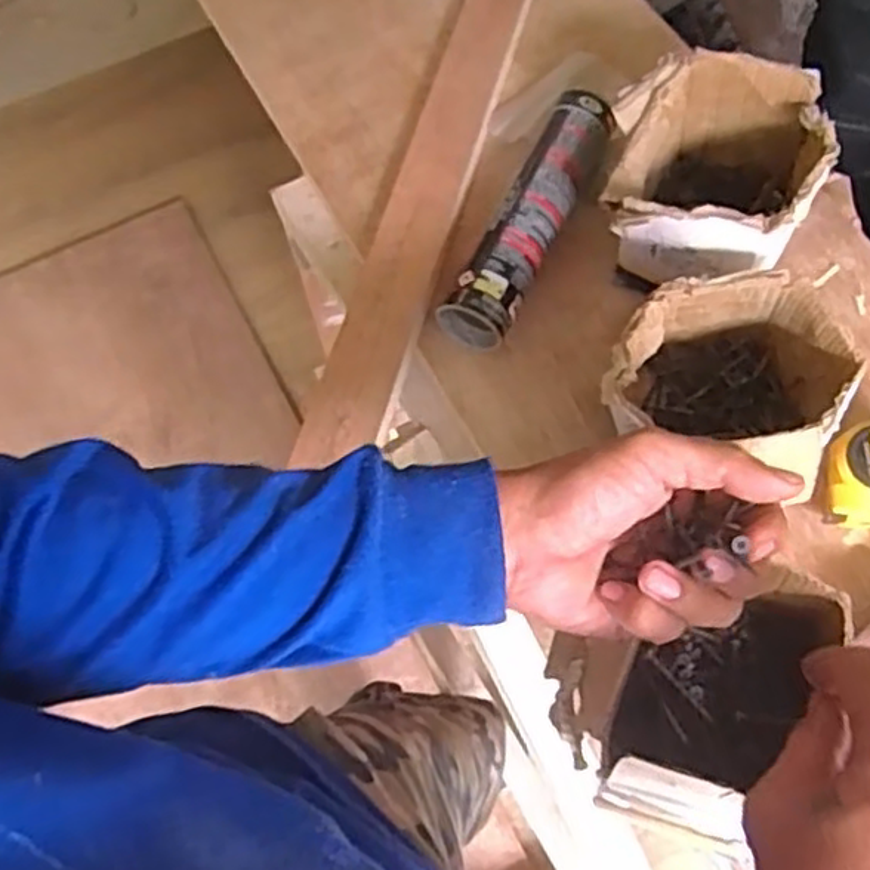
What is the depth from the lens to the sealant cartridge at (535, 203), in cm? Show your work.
Opposite edges: (601, 96), (458, 341)
Physical size parallel to the image plane ~ 20.5 cm
Size in the image = sqrt((601 - 458)**2 + (341 - 96)**2) = 284 px
Focal length ~ 930 px
Distance from the camera = focal length * physical size / size in the image = 930 * 20.5 / 284 = 67.1 cm
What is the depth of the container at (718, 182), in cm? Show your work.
Opposite edges: (613, 166), (835, 166)
Physical size parallel to the image plane ~ 15.1 cm
Size in the image = 835 - 613 = 222 px
Distance from the camera = focal length * physical size / size in the image = 930 * 15.1 / 222 = 63.3 cm
